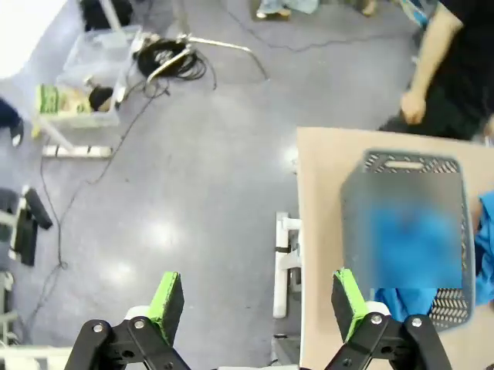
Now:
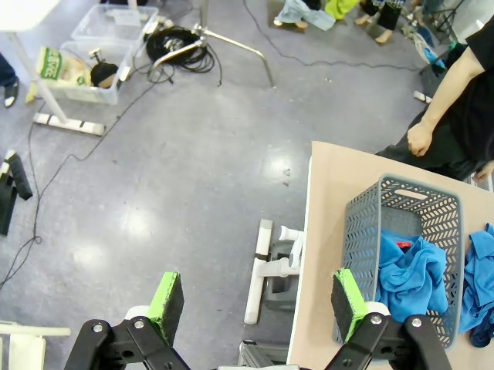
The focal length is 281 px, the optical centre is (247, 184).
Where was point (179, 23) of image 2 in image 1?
[165, 35]
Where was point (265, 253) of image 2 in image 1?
[286, 245]
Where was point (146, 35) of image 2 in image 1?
[134, 53]
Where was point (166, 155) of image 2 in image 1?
[174, 165]
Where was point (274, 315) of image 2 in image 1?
hidden
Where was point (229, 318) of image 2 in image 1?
[259, 315]
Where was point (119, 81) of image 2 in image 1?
[116, 102]
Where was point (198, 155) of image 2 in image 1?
[205, 160]
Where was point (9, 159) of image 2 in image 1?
[25, 194]
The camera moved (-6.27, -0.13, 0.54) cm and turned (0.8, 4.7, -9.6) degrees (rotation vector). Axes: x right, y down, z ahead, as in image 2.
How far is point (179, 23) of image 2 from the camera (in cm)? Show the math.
Same point in image 1: (165, 35)
Lens distortion: too large to triangulate
Estimated depth ~ 170.8 cm
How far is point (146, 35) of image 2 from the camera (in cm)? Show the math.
Same point in image 1: (134, 53)
Lens distortion: too large to triangulate
Estimated depth ~ 151.8 cm
